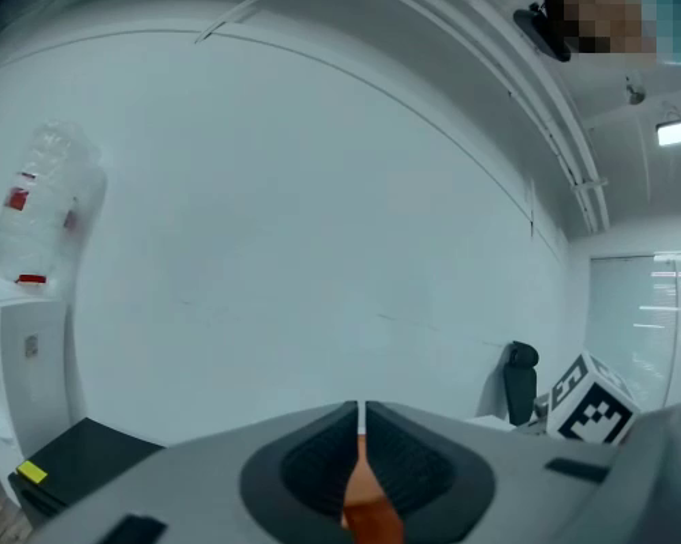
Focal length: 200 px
- Can you tell me which is farther away, the white wall @ (312,225) or the point at (529,269)?
= point at (529,269)
- The point at (478,340) is it farther from camera than the point at (209,369)?
= yes
- I'd like the distance from the camera to the point at (247,374). Report lengths in millimeters. Roughly is fine.
= 591
- So how far away from us is the point at (349,128) in this picture (millimeters)? Roughly is fine.
= 812
- The point at (233,343) — depth (millimeters)? Roughly is fine.
= 594
- What's the range from the camera to the point at (343,324) (millimeters)? Roughly is fine.
= 717
- I'd like to know the distance between the white wall @ (312,225) and the point at (343,324). Report lengths in millimeters. Roughly is fine.
= 368
- Judging from the image, how far is the point at (529,269) from the point at (247,374) (millimeters)? Roughly is fine.
= 1938
